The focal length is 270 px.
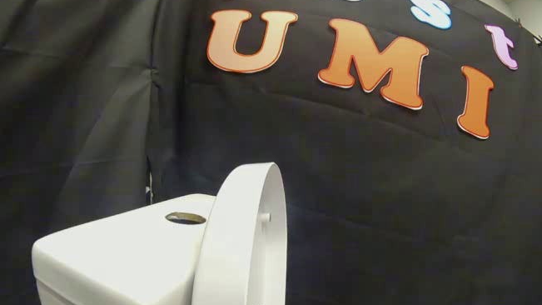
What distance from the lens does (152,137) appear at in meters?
1.11

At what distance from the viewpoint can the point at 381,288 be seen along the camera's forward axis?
89.7 centimetres

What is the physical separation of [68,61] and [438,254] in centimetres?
162.1

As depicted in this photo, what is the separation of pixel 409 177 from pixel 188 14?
4.320ft

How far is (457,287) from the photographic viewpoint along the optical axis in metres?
0.81

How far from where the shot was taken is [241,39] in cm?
108.4

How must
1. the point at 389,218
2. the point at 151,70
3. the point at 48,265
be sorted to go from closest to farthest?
the point at 48,265 → the point at 389,218 → the point at 151,70

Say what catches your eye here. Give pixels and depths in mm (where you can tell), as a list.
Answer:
- lid (240, 252)
- tank (113, 269): 142 mm

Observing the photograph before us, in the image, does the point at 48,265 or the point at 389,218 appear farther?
the point at 389,218

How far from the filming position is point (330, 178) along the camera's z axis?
0.97 metres

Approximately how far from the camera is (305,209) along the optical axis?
98.7cm

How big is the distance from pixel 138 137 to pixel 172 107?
0.23 metres

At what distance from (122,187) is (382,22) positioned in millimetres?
1347

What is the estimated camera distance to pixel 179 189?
113.4 centimetres

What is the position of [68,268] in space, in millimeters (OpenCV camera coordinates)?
(-139, 84, 127)

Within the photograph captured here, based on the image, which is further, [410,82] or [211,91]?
[211,91]

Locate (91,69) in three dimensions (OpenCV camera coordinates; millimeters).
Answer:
(-645, -397, 791)

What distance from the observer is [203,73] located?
1126 millimetres
